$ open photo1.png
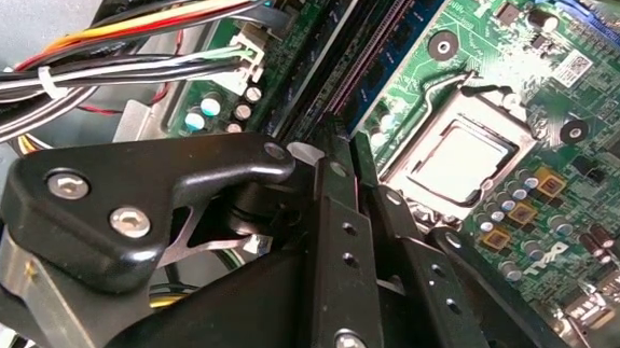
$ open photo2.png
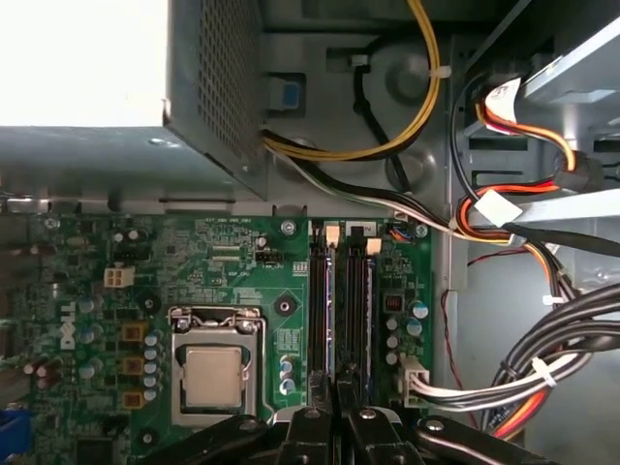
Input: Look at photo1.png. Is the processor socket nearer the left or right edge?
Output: Right
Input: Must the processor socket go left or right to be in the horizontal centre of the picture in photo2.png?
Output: Right
